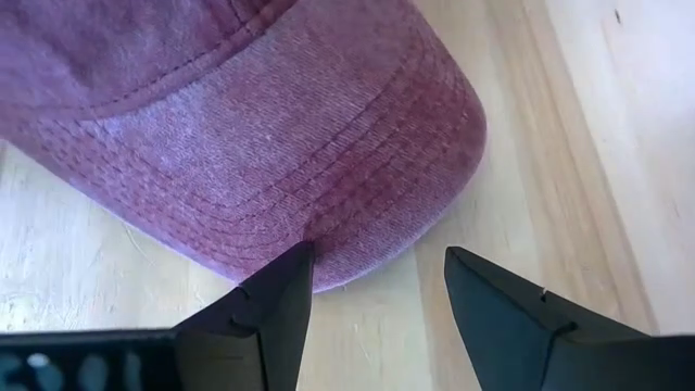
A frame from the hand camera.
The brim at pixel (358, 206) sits 0.02 meters from the gripper's fingertips.
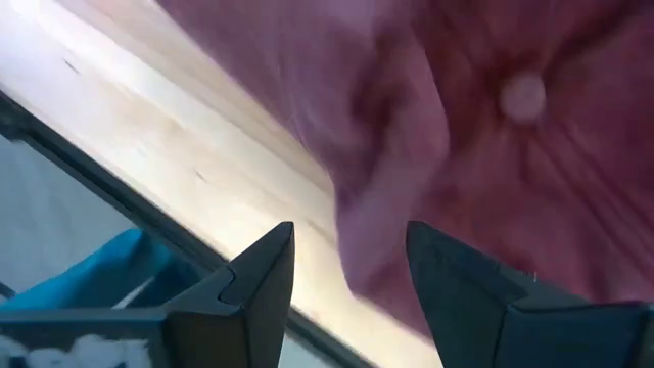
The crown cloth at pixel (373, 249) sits 0.05 meters from the gripper's fingertips.
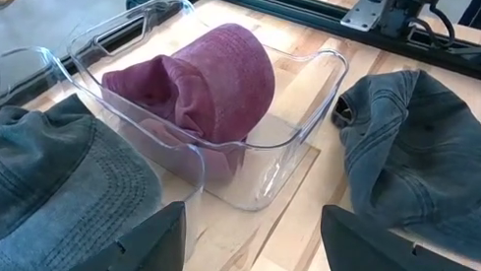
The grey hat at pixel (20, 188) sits 0.20 meters from the gripper's fingertips.
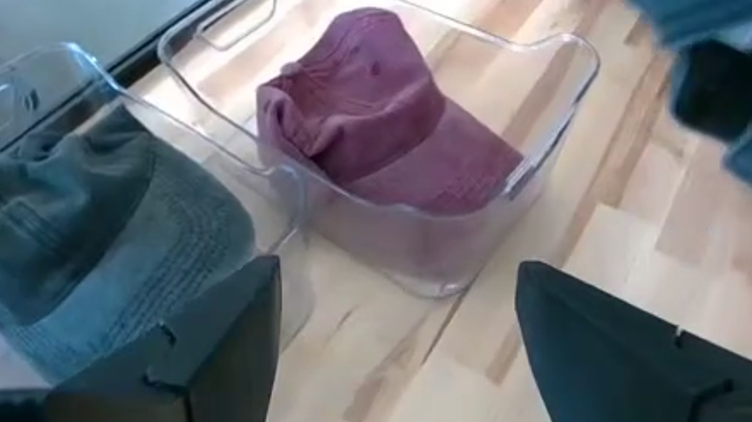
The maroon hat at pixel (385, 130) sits 0.25 meters from the gripper's fingertips.
